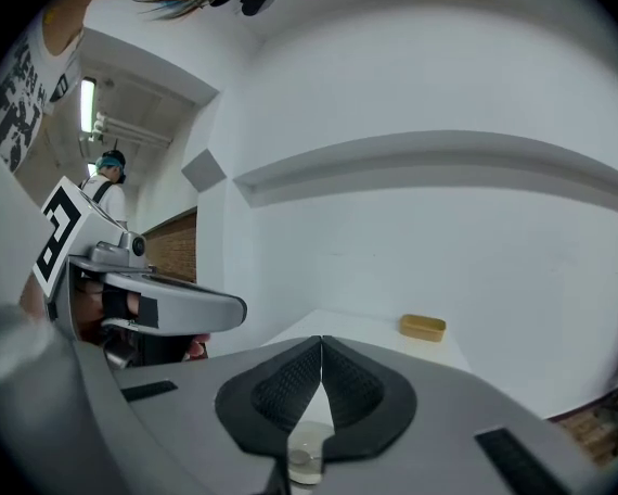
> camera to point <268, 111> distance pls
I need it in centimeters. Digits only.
78.8
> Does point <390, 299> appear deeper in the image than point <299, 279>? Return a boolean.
False
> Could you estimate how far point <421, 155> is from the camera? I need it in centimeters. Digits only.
54.6
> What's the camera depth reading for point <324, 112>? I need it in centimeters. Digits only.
61.1
